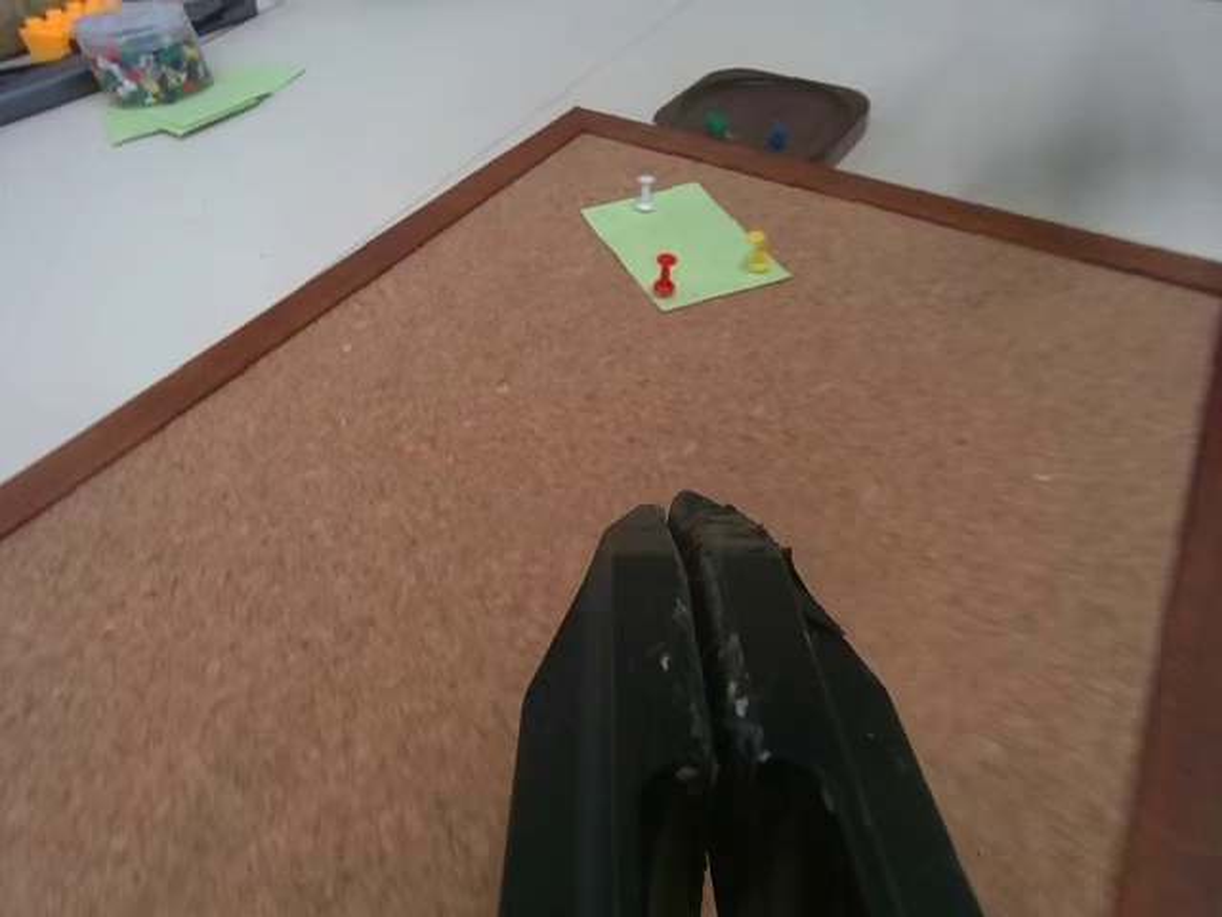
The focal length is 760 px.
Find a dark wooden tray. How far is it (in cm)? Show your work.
Position in the image: (821, 115)
Edge pixels: (680, 95), (863, 131)
Size in the image = √((863 - 680)² + (131 - 95)²) = 187 px
Actual size ≈ 9.2 cm
Distance = focal length × actual size / size in the image = 760 × 9.2 / 187 = 37.4 cm
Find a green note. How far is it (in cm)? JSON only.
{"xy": [690, 228], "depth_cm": 28.7}
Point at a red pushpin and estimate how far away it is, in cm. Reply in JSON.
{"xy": [663, 287], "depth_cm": 25.6}
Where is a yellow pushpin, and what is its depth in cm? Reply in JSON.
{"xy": [760, 262], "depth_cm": 26.3}
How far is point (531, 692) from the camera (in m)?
0.067
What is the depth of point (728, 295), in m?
0.258
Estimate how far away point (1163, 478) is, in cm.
19.4
